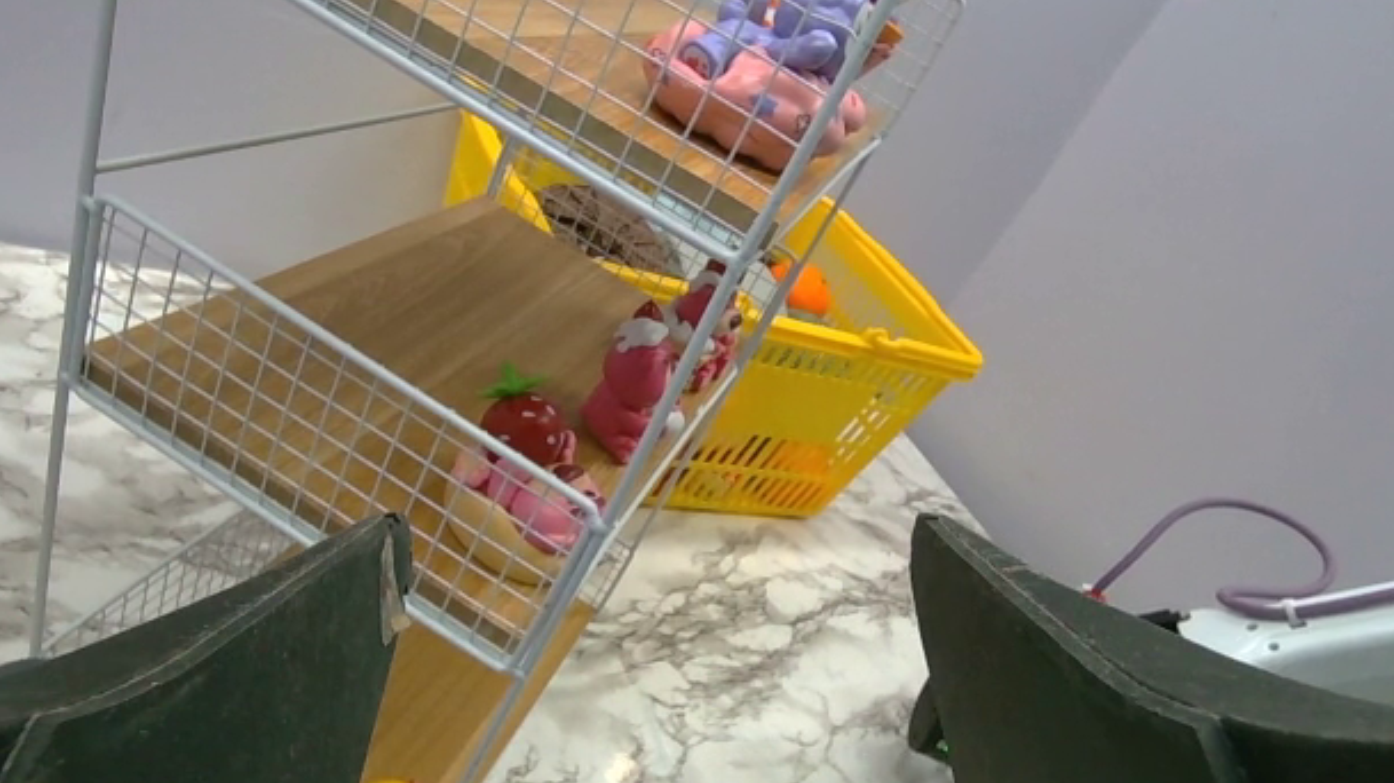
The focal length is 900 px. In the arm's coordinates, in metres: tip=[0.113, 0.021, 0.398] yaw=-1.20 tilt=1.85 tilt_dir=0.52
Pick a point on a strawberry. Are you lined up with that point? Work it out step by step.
Strawberry: pixel (523, 420)
Where the gripper would land, going straight down: below the image
Error right in the image ~ -0.017 m
Error up in the image ~ 0.155 m
Image right, in the arm's axes = (cos(yaw), sin(yaw)) = (cos(-1.20), sin(-1.20)) = (0.362, -0.932)
Image up, in the arm's axes = (-sin(yaw), cos(yaw)) = (0.932, 0.362)
Move = error right * image right + error up * image up = -0.017 * (0.362, -0.932) + 0.155 * (0.932, 0.362) = (0.138, 0.072) m
Target = tip + move = (0.113, 0.021) + (0.138, 0.072) = (0.251, 0.093) m
Length of the move = sqrt(0.138**2 + 0.072**2) = 0.156 m
Lined up (within 0.02 m)? 0.156 >= 0.02, so no
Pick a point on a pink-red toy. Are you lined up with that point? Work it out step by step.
Pink-red toy: pixel (639, 358)
Where the gripper would land, going straight down: below the image
Error right in the image ~ 0.021 m
Error up in the image ~ 0.228 m
Image right, in the arm's axes = (cos(yaw), sin(yaw)) = (cos(-1.20), sin(-1.20)) = (0.362, -0.932)
Image up, in the arm's axes = (-sin(yaw), cos(yaw)) = (0.932, 0.362)
Move = error right * image right + error up * image up = 0.021 * (0.362, -0.932) + 0.228 * (0.932, 0.362) = (0.220, 0.063) m
Target = tip + move = (0.113, 0.021) + (0.220, 0.063) = (0.333, 0.084) m
Length of the move = sqrt(0.220**2 + 0.063**2) = 0.229 m
Lined up (within 0.02 m)? 0.229 >= 0.02, so no
